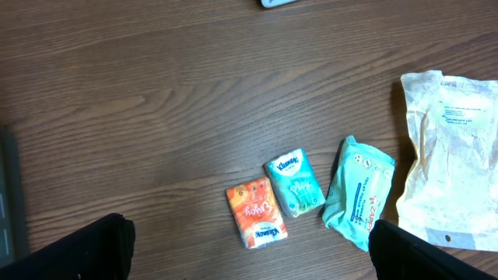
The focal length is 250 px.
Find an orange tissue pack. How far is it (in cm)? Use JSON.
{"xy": [251, 197], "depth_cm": 29.3}
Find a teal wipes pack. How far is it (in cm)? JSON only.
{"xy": [362, 182], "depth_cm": 31.5}
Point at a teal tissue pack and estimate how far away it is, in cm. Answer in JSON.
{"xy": [289, 170], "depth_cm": 30.3}
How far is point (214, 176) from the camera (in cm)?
32.3
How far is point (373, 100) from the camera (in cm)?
36.0
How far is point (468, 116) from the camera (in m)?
0.33
